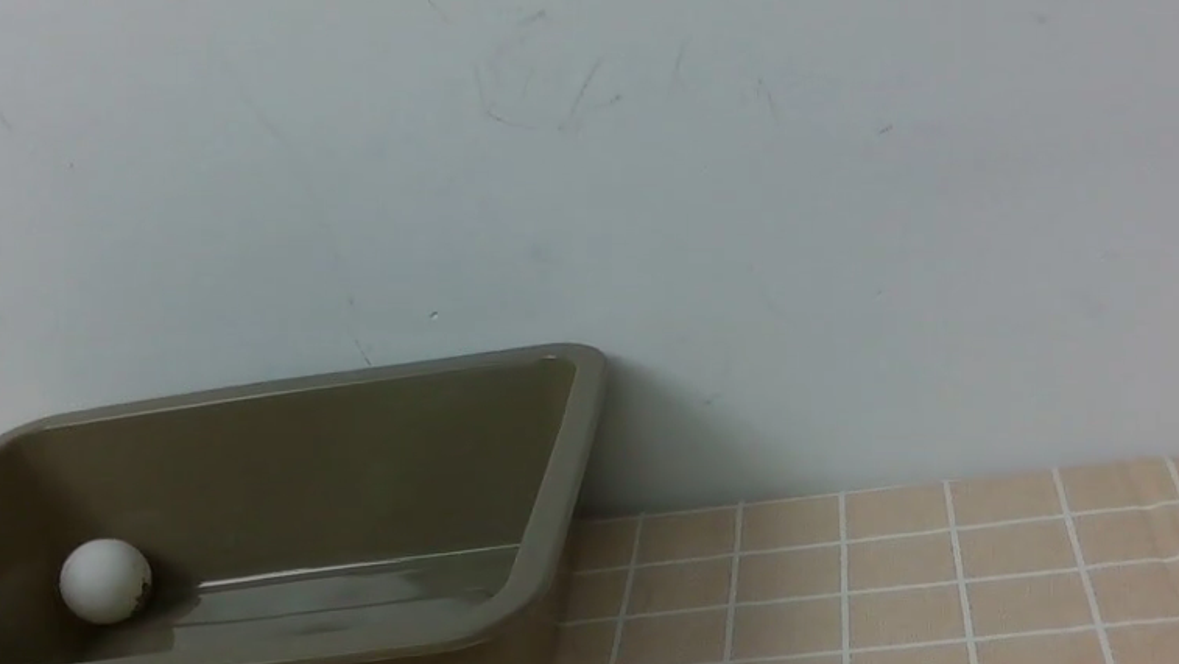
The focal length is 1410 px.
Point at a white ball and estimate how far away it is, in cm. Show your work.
Position in the image: (108, 572)
Opposite edges: (66, 561), (144, 600)
Span in pixels = √((144 - 66)² + (600 - 561)²) = 87 px
Real span ≈ 3.9 cm
Depth = focal length × real span / span in pixels = 1410 × 3.9 / 87 = 63.2 cm
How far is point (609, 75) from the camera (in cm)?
57.7
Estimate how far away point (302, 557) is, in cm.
68.3
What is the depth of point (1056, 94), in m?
0.560
